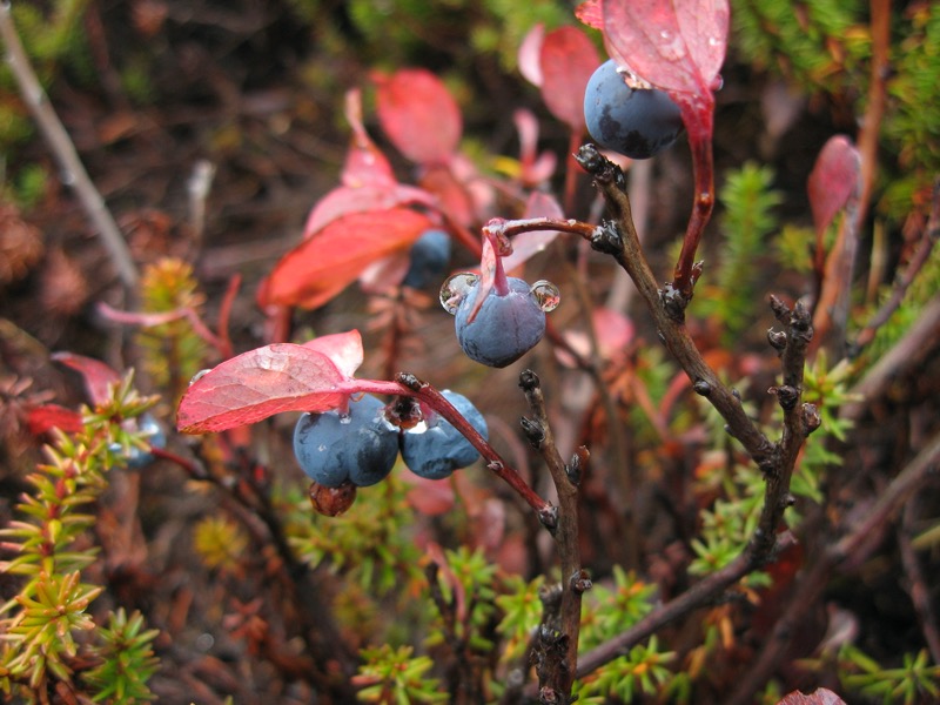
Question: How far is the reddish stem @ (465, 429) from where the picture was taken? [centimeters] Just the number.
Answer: 9.3

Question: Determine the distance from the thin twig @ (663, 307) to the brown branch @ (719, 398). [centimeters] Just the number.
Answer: 0.9

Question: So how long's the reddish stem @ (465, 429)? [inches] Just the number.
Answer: 0.8

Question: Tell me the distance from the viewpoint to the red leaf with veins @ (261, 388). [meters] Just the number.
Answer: 0.091

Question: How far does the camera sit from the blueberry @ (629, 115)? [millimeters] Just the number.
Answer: 93

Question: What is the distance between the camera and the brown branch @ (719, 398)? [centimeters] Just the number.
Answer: 9.4

